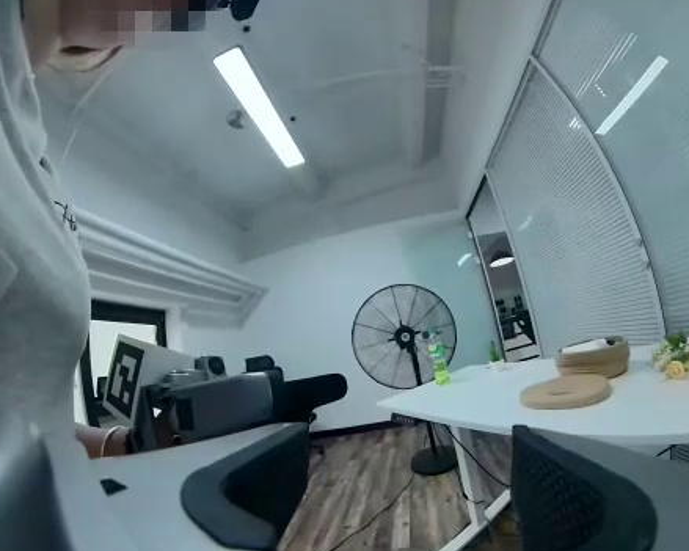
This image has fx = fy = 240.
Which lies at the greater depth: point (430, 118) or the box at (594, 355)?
Of point (430, 118) and the box at (594, 355), the camera is farther from point (430, 118).

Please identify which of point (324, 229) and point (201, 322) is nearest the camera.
Checking point (324, 229) against point (201, 322), the one with less depth is point (201, 322).

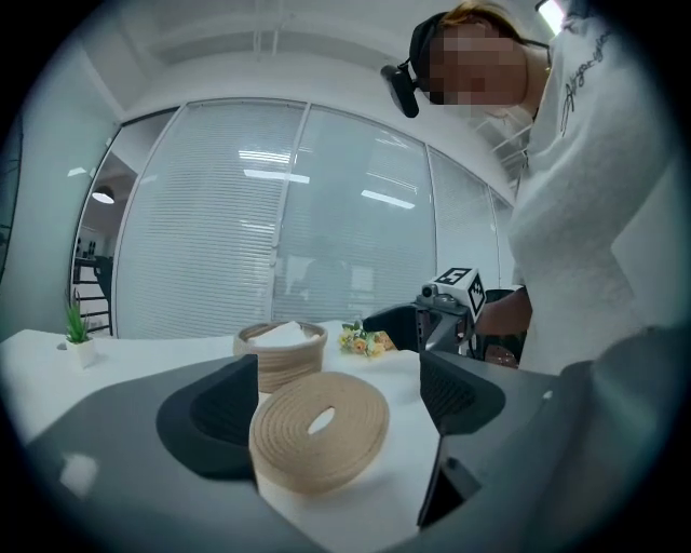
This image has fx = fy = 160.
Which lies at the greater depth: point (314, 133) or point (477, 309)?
Of point (314, 133) and point (477, 309), the camera is farther from point (314, 133).

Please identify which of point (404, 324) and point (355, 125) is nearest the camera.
Checking point (404, 324) against point (355, 125), the one with less depth is point (404, 324).

